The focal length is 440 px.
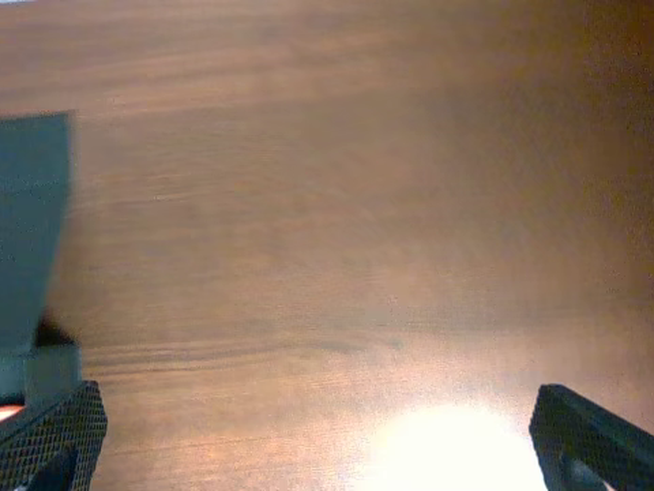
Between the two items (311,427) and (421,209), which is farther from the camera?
(421,209)

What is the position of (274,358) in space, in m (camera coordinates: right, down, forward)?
(-0.053, 0.113, 0.443)

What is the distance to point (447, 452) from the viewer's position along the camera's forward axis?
44.2cm

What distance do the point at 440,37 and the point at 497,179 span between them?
177 mm

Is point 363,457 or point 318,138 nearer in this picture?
point 363,457

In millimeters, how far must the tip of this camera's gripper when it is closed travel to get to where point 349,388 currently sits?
366

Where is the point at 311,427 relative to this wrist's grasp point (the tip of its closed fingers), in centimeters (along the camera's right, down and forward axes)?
(-1.3, 14.5, 34.1)

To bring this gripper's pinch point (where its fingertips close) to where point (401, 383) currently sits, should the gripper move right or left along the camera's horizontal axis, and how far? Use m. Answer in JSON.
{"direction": "right", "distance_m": 0.077}

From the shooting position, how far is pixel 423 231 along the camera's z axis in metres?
0.473

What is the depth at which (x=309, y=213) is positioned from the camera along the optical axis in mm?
467

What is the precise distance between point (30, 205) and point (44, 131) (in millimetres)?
84

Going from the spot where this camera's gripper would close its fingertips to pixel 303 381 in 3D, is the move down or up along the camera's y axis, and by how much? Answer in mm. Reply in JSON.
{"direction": "down", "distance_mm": 101}

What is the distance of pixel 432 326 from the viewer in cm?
45.9

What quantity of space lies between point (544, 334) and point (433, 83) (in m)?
0.297

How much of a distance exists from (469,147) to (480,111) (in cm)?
4.6

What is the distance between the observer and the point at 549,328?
467 millimetres

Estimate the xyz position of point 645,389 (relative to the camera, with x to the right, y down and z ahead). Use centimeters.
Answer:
(33.3, 15.0, 46.6)

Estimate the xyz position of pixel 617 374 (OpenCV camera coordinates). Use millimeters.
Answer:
(305, 135, 466)

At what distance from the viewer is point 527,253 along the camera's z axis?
0.478 metres

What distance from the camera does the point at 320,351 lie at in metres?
0.447

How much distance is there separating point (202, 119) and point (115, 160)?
101mm

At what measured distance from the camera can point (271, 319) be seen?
44.8 centimetres

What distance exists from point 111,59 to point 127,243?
0.677 feet

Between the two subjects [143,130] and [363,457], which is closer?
[363,457]

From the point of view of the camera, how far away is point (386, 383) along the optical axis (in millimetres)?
447
